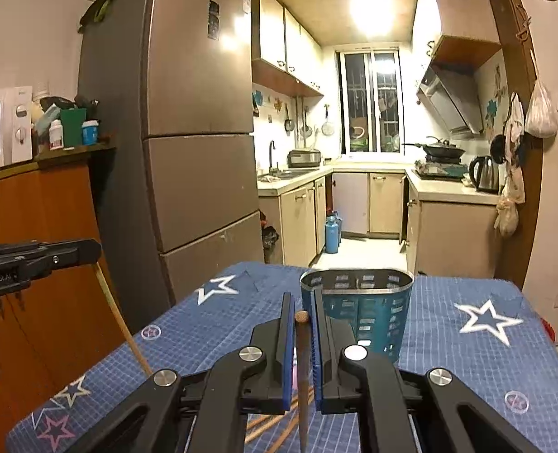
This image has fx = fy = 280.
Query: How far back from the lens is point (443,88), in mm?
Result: 1678 millimetres
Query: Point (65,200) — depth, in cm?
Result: 68.4 centimetres
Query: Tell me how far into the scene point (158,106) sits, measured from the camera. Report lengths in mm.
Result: 712 millimetres
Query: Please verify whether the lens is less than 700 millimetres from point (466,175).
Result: no
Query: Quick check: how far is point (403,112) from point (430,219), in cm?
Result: 217.1 centimetres
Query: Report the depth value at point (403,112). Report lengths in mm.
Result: 2903 millimetres
